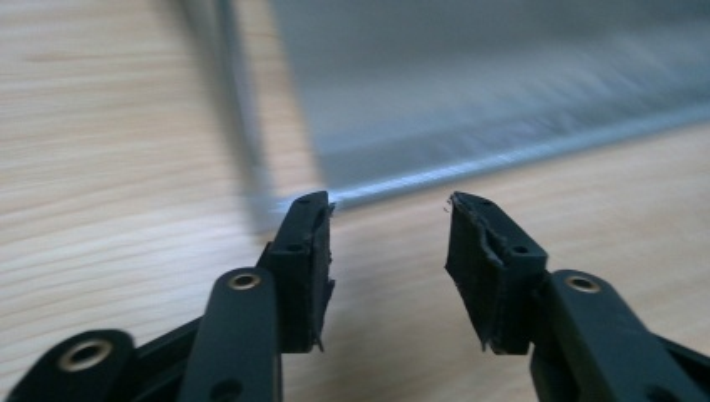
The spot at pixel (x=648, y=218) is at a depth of 15.8 centimeters.
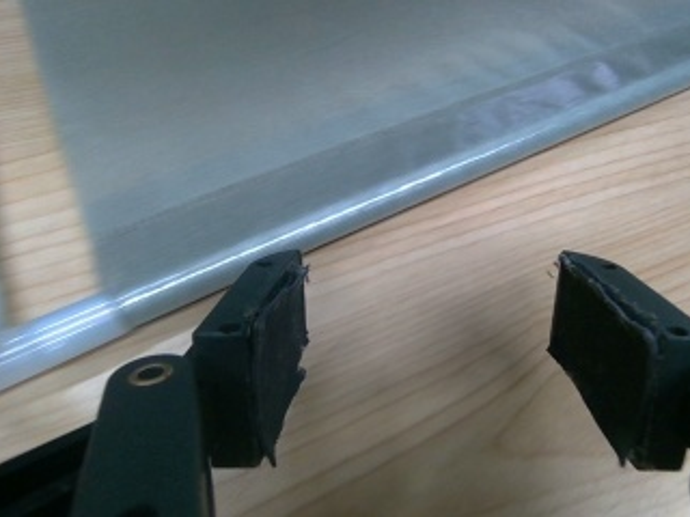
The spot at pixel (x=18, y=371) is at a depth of 11.0 centimeters.
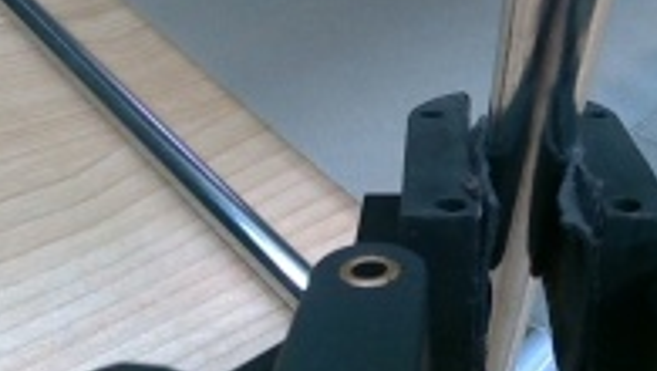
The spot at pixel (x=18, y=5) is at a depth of 24.8 centimeters.
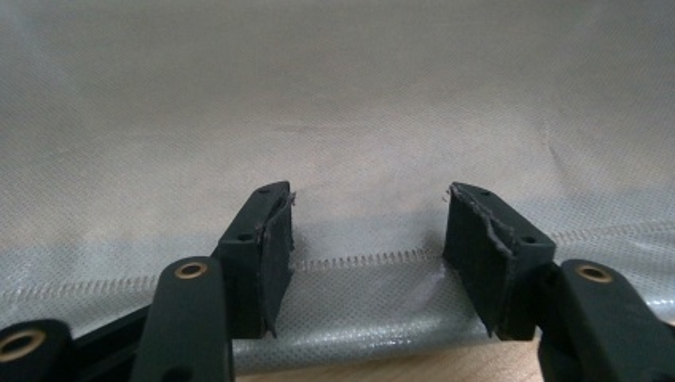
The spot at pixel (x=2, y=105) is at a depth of 17.9 centimeters.
